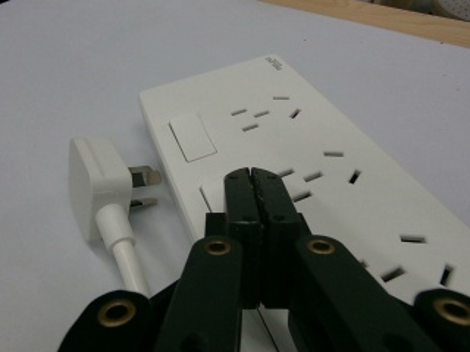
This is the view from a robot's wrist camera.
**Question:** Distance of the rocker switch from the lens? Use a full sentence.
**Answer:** In camera coordinates, the rocker switch has a depth of 14.3 cm.

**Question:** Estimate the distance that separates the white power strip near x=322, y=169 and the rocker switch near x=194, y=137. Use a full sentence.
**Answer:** As the crow flies, the white power strip to the rocker switch is 5.7 cm.

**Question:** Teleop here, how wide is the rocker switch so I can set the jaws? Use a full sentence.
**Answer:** Edge to edge, the rocker switch spans 1.3 cm.

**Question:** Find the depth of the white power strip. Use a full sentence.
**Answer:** The distance from the camera to the white power strip is 12.6 cm.

